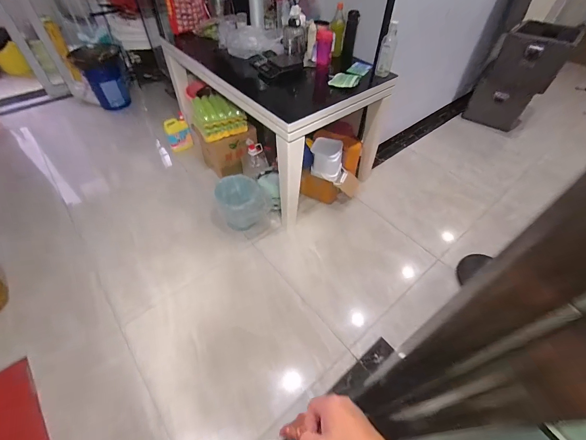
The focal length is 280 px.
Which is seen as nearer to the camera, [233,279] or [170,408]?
[170,408]

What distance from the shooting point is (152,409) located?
1155 millimetres

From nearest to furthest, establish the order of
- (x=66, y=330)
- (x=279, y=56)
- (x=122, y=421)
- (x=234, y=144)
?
1. (x=122, y=421)
2. (x=66, y=330)
3. (x=279, y=56)
4. (x=234, y=144)

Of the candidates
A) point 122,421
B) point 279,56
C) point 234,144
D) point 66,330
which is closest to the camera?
point 122,421

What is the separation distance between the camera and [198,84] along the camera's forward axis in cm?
209.2

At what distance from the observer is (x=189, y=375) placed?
1.25 meters

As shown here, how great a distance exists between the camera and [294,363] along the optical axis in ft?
4.33

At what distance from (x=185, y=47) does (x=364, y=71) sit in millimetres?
1293

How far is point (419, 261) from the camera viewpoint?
1659mm

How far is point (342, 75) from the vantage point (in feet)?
4.86

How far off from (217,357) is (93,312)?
655 millimetres

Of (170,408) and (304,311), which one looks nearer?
(170,408)

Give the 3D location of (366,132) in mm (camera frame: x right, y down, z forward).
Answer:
(462, -553, 1779)

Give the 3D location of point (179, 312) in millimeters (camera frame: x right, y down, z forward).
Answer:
(-549, 449, 1363)

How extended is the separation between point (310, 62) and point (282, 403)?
1.71m

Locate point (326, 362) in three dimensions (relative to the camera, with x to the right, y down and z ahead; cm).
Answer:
(15.7, 66.2, 130.6)

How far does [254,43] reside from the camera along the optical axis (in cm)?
158.9

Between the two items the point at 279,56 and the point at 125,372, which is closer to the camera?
the point at 125,372

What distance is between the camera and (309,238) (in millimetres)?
1754

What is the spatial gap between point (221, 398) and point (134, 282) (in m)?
0.82

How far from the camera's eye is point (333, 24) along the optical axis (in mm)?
1588

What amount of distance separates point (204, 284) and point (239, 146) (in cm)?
106.4

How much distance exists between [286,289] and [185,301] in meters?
0.52
